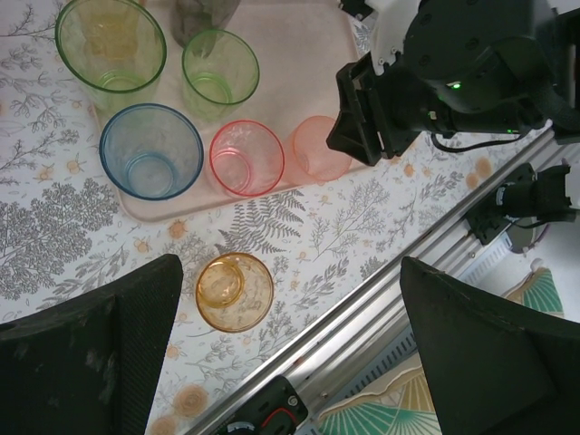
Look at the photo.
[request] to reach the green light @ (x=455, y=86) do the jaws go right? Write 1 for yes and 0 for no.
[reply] 1
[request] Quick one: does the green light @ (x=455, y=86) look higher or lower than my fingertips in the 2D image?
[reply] The green light @ (x=455, y=86) is higher in the 2D image.
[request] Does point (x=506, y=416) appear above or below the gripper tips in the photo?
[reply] Point (x=506, y=416) appears below the gripper tips in the photo.
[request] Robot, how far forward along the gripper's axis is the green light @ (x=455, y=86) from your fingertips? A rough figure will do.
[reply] The green light @ (x=455, y=86) lies ahead of the gripper tips, along the gripper axis, by 0.11 m.
